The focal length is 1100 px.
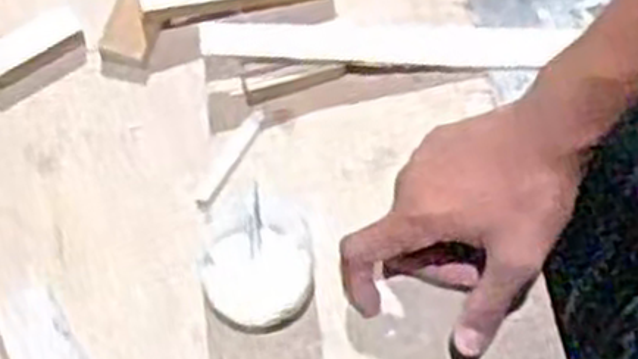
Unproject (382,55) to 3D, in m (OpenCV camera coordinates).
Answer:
(0.039, -0.077, 0.692)

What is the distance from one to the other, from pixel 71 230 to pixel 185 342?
0.10 m

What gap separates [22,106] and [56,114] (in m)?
0.02

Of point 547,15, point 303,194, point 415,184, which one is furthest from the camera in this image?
point 547,15

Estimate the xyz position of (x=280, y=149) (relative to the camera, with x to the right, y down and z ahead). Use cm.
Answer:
(-2.4, -1.8, 67.7)

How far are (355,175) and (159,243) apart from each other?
12.4 centimetres

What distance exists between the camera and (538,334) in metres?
0.63

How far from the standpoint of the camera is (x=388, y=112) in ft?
2.27

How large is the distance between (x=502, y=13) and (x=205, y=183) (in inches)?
37.30

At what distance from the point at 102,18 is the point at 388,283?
0.818 ft

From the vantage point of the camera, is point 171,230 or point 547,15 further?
point 547,15

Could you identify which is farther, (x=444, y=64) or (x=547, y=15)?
(x=547, y=15)

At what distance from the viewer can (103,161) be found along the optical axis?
0.67 metres

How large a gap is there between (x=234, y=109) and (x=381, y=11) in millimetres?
112

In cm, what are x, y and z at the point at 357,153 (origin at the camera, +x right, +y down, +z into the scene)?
(2.3, -1.5, 67.5)

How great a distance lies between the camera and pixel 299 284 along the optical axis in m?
0.64

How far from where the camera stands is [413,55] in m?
0.70

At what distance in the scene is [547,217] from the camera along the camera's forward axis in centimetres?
56.9

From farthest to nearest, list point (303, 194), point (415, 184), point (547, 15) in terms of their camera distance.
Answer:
point (547, 15) > point (303, 194) > point (415, 184)

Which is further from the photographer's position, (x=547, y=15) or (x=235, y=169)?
(x=547, y=15)

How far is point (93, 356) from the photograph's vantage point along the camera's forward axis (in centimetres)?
61.1

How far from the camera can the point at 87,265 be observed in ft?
2.08

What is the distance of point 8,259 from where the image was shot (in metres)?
0.63
